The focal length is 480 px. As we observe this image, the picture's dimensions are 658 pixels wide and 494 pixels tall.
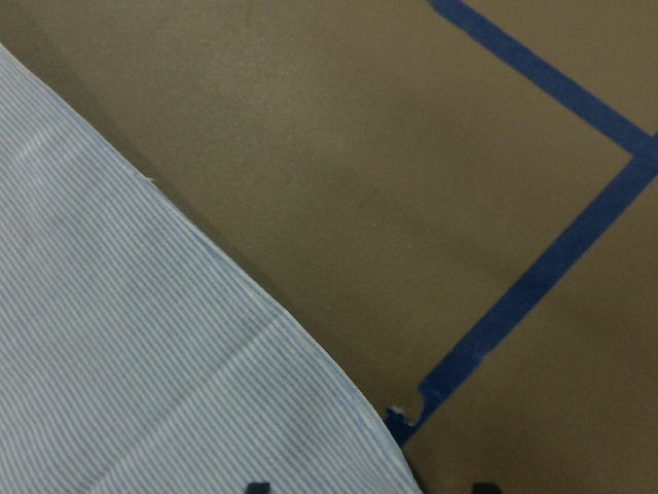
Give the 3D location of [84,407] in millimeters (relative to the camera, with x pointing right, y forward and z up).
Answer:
(-93, 180, -61)

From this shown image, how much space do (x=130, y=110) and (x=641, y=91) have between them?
20.5cm

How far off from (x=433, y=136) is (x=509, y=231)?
46 millimetres

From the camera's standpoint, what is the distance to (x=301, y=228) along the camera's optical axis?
0.184m

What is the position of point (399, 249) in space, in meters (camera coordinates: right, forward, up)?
(0.026, 0.176, -0.002)

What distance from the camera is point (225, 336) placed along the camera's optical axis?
177 mm

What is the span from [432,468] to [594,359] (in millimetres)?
65

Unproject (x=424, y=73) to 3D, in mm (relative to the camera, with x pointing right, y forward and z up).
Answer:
(37, 190, 69)

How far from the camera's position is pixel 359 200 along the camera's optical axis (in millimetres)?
183

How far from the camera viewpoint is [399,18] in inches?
7.77

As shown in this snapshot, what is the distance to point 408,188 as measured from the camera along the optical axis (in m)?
0.180

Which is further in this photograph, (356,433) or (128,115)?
(128,115)

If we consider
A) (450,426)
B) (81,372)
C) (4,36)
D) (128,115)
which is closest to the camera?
(450,426)

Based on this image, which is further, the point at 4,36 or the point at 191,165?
the point at 4,36

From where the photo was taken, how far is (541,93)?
0.592ft

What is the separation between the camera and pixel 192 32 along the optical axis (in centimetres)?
21.3

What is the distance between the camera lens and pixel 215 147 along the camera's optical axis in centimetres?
19.8

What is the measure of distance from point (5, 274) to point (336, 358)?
0.145m

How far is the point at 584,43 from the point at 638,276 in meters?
0.091

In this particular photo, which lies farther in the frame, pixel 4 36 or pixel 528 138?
pixel 4 36

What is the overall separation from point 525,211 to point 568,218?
14 millimetres

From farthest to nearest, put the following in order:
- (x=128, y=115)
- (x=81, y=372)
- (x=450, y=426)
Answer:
(x=128, y=115)
(x=81, y=372)
(x=450, y=426)

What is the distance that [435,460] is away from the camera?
159 millimetres
